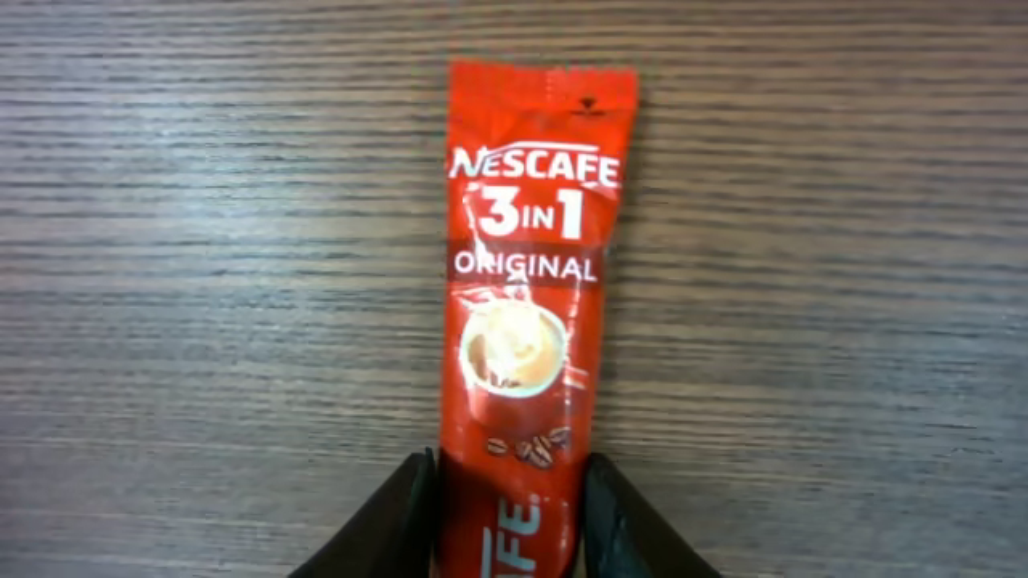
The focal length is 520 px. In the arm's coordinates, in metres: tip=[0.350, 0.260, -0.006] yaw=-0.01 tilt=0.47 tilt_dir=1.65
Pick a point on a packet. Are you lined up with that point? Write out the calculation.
Packet: pixel (540, 121)
Spot straight below the gripper: (508, 478)
Offset right in the picture ≈ 0.005 m
Offset up in the picture ≈ 0.063 m
Picture right, in the arm's axes = (cos(yaw), sin(yaw)) = (cos(-0.01), sin(-0.01)) = (1.000, -0.010)
Picture up, in the arm's axes = (-sin(yaw), cos(yaw)) = (0.010, 1.000)
Move = offset right * picture right + offset up * picture up = 0.005 * (1.000, -0.010) + 0.063 * (0.010, 1.000) = (0.006, 0.063) m
Goal = tip + move = (0.350, 0.260) + (0.006, 0.063) = (0.356, 0.323) m
Distance to move = sqrt(0.006^2 + 0.063^2) = 0.063 m
Lined up (within 0.02 m)? 0.063 >= 0.02, so no
